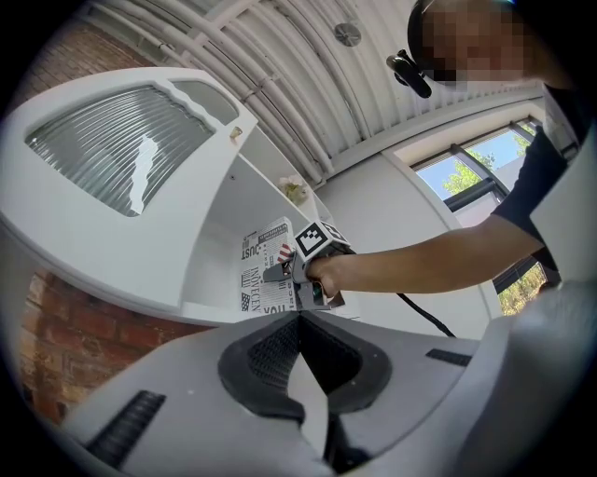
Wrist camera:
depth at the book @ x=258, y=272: 369 mm
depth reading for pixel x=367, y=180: 1424 mm
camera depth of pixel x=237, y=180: 340 mm
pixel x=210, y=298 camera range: 319 mm
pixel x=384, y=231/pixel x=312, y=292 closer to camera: pixel x=312, y=292
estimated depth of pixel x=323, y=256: 246 mm
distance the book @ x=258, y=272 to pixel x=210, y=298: 150 mm
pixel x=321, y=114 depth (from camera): 1294 mm
